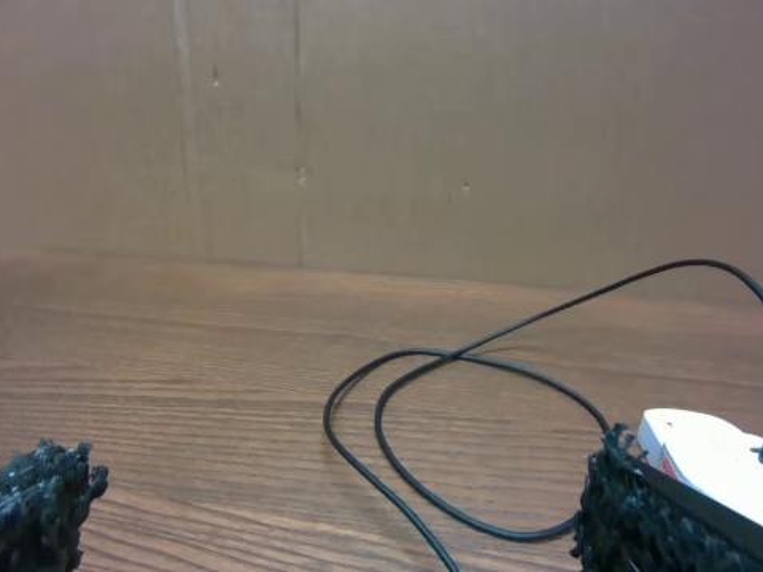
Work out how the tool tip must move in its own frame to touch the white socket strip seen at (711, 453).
204 millimetres to the right, 131 millimetres down, 147 millimetres forward
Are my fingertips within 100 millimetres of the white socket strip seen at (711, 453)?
nope
